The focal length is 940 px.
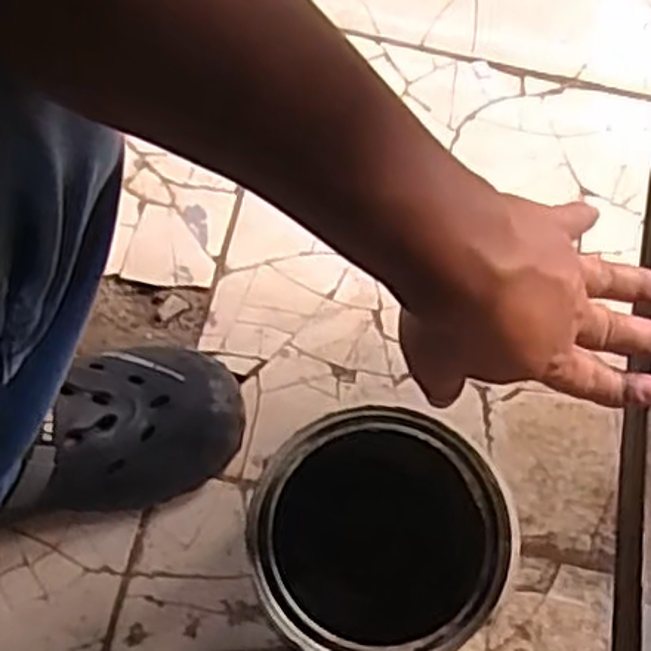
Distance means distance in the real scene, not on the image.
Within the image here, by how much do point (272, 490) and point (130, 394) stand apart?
0.526 feet

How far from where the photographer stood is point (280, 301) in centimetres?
74.5

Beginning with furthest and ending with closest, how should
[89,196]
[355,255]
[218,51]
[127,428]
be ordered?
1. [127,428]
2. [89,196]
3. [355,255]
4. [218,51]

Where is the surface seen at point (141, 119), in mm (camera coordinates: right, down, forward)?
(-58, -65, 296)

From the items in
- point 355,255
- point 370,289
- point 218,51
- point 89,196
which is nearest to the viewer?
point 218,51

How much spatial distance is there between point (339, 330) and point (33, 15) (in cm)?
48.5

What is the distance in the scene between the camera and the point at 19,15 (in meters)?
0.273

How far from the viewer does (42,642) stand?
25.15 inches

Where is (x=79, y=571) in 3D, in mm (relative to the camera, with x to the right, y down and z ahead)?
(-174, 174, 657)

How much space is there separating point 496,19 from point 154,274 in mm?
400

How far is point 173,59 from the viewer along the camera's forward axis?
287 millimetres

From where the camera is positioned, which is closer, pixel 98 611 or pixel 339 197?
pixel 339 197

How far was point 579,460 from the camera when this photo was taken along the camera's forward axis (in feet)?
2.328

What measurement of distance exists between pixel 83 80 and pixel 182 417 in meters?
0.385

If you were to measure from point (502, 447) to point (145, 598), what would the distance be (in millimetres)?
286

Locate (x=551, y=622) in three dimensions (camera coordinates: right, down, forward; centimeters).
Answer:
(16.2, 21.4, 66.7)

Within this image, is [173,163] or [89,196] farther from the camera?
[173,163]

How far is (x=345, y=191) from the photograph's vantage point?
0.313 metres

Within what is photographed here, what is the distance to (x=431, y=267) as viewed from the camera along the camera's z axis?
33.4 centimetres

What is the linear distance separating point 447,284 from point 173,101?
11.6cm

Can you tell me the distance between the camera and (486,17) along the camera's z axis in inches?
34.54

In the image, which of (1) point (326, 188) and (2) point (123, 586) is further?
(2) point (123, 586)

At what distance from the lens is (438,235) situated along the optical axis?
327 mm
